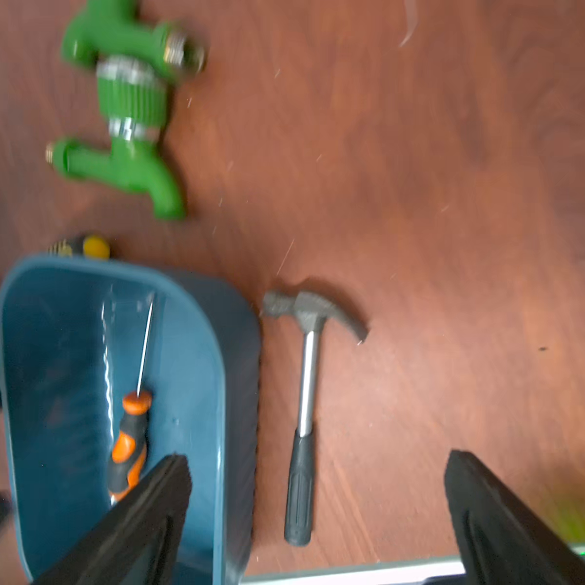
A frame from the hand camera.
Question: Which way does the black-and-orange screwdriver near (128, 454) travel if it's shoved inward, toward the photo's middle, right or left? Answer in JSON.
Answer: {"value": "right"}

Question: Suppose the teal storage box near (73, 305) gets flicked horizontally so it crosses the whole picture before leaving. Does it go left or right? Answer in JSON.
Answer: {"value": "right"}

